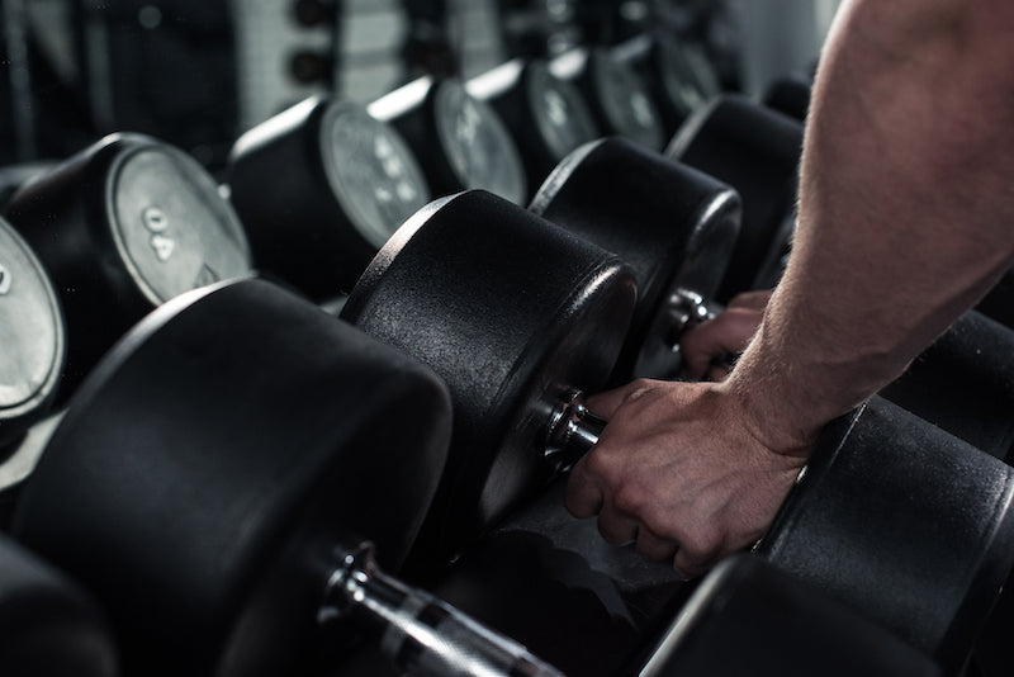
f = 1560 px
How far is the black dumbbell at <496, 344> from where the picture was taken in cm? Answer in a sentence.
It's 77.0cm away.
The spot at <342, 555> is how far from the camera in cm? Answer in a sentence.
It's roughly 69.5cm from the lens.
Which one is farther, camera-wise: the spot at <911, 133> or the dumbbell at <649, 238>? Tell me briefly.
the dumbbell at <649, 238>
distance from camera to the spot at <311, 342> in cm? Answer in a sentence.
That's 68.2cm.
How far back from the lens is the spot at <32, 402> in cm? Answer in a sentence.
I'd say 83.5cm.
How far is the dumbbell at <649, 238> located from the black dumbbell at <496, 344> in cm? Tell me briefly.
Best guess: 21.6cm.
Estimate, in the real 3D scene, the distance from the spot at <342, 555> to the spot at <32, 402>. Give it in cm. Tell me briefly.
roughly 23.8cm
